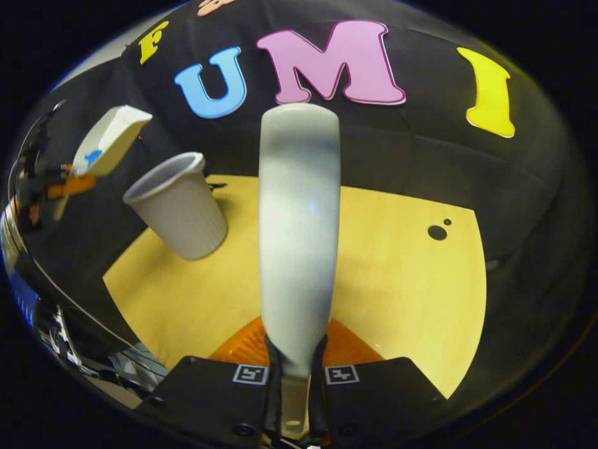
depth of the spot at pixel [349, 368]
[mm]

63mm.

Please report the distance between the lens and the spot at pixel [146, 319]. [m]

0.324m.

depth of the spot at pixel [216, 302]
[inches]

14.2in.

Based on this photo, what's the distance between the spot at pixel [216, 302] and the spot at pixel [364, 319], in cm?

29.3cm.

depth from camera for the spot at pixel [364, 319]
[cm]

29.8cm.

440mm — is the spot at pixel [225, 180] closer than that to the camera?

No.

